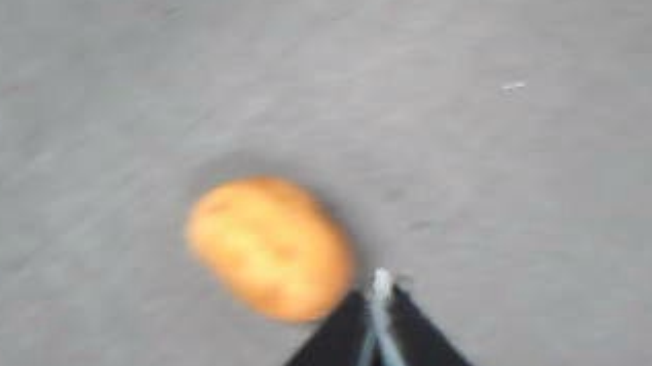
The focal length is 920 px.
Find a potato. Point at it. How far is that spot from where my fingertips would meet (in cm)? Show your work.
Where the fingertips would meet: pixel (379, 311), depth: about 13.4 cm
Potato: pixel (266, 247), depth: about 47.0 cm
Forward = object depth - fingertip depth = 47.0 - 13.4 = 33.6 cm
Right of the fingertips: about -5.8 cm
Down from the fingertips: about 3.3 cm
Distance = sqrt(forward^2 + right^2 + down^2) = sqrt(33.6^2 + (-5.8)^2 + 3.3^2) = 34.3 cm
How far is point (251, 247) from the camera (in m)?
0.471
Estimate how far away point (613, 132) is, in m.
0.581
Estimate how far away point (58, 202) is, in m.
0.525
